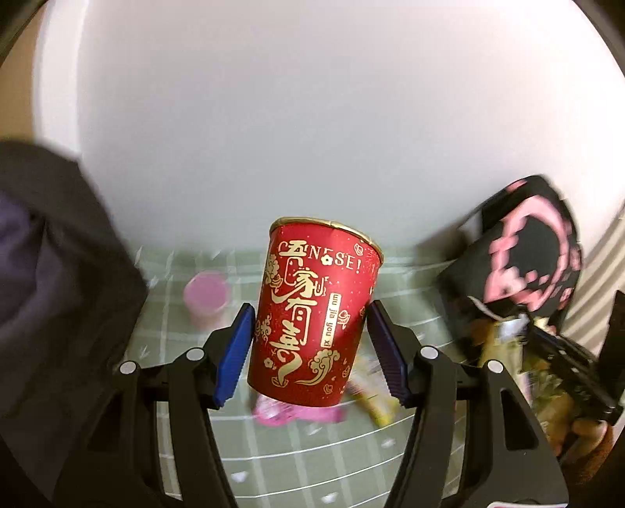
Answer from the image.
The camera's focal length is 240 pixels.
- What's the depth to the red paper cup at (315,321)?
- It's roughly 9.9 centimetres from the lens.
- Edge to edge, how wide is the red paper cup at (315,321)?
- Just about 5.1 centimetres.
